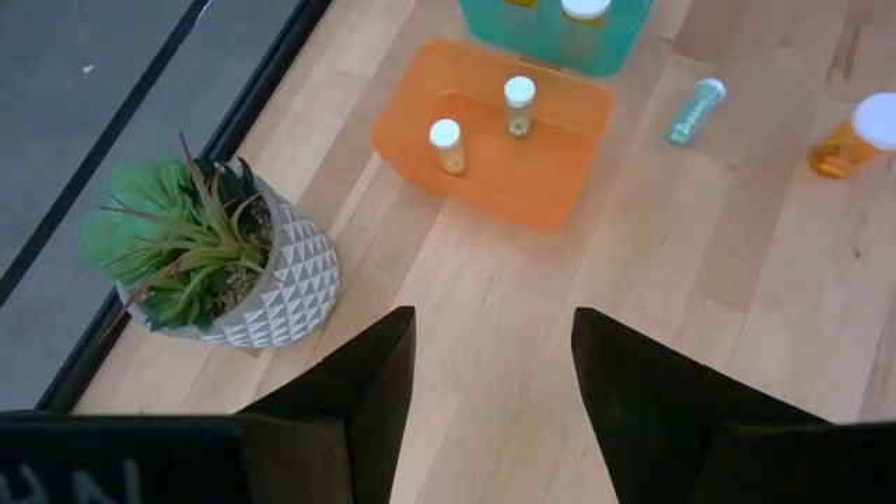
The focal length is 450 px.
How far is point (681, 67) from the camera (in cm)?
45.4
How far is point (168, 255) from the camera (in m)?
0.295
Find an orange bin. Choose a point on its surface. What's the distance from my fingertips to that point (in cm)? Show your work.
Where the fingertips would meet: pixel (493, 335), depth ~ 11.0 cm
Orange bin: pixel (497, 133), depth ~ 45.9 cm
Ahead = object depth - fingertip depth = 45.9 - 11.0 = 34.9 cm
Right of the fingertips ~ 3.6 cm
Down from the fingertips ~ -14.3 cm
Straight-line distance = sqrt(ahead**2 + right**2 + down**2) = sqrt(34.9**2 + 3.6**2 + (-14.3)**2) = 37.9 cm
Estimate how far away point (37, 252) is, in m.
1.514
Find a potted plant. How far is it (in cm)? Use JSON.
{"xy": [212, 259], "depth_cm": 29.1}
